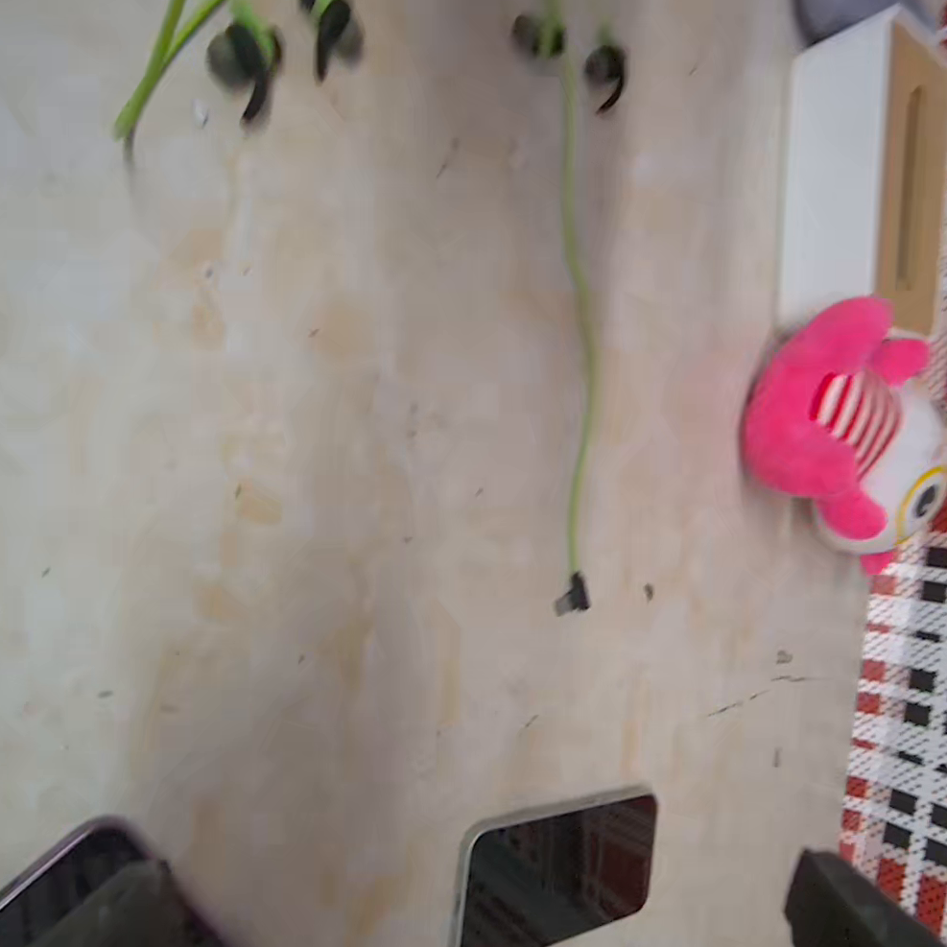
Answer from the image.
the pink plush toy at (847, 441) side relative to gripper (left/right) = right
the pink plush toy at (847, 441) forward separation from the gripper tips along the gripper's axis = 32 cm
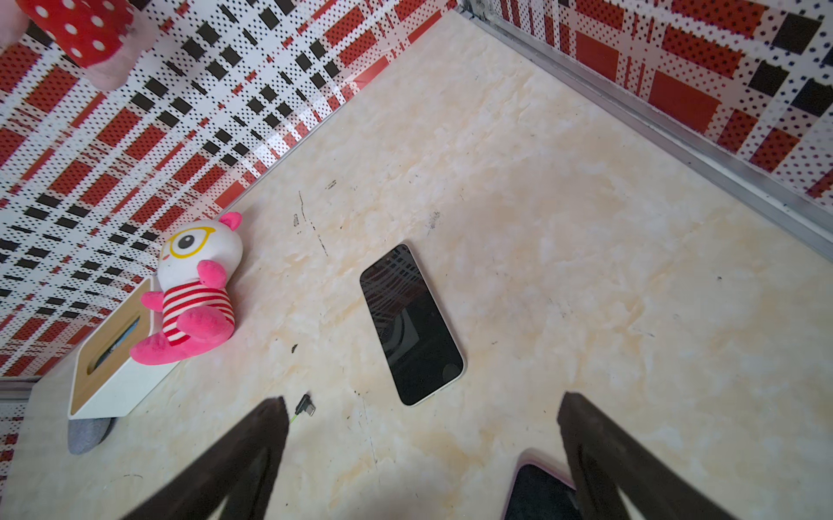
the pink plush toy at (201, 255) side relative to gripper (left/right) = left
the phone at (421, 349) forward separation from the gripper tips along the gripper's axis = 15 cm
